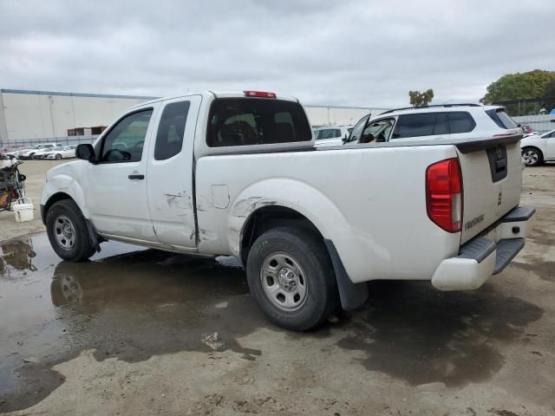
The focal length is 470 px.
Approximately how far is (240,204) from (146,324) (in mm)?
1330

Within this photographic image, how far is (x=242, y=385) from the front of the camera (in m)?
2.99

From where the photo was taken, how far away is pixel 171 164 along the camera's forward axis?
4.44 meters

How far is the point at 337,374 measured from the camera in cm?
306

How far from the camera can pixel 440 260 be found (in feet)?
9.69

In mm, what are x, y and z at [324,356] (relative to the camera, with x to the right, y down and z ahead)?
(334, 1050, 3311)

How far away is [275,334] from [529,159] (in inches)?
615

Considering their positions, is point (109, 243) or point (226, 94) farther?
point (109, 243)

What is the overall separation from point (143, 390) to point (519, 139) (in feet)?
11.9

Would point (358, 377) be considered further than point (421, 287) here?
No

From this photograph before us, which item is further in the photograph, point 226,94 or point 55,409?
point 226,94

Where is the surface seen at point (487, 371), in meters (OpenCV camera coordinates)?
(1.35, 1.05, 3.00)

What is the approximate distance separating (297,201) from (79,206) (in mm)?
3354

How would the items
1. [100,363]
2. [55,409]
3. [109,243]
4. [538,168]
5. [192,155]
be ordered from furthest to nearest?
[538,168], [109,243], [192,155], [100,363], [55,409]

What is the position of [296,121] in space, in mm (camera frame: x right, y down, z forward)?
(211, -975, 5301)

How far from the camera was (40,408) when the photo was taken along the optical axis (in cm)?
283

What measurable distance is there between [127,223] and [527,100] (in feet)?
188

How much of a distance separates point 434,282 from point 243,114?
2614 millimetres

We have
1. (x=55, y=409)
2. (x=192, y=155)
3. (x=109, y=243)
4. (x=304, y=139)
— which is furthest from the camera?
(x=109, y=243)

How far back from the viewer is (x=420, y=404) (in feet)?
8.84

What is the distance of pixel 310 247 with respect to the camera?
3.47m

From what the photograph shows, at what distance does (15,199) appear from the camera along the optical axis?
981 centimetres

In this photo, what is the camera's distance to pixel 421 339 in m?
3.51
